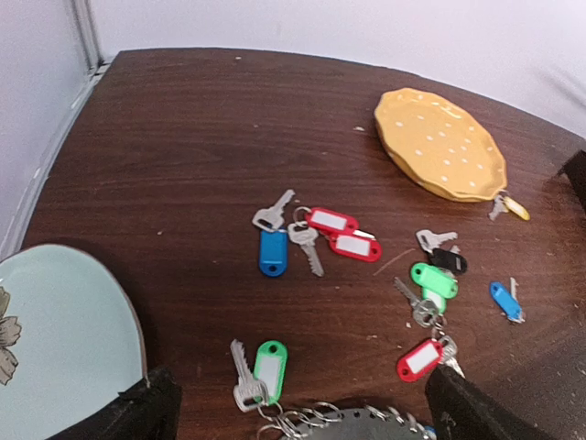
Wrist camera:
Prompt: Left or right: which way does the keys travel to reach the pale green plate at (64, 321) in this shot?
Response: left

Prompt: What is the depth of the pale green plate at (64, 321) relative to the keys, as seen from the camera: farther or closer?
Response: closer

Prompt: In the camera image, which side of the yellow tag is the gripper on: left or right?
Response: left

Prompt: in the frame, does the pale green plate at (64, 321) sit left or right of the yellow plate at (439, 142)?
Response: left

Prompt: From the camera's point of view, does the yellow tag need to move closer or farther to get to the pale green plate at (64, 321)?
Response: closer

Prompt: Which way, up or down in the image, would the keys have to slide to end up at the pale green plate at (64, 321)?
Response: down

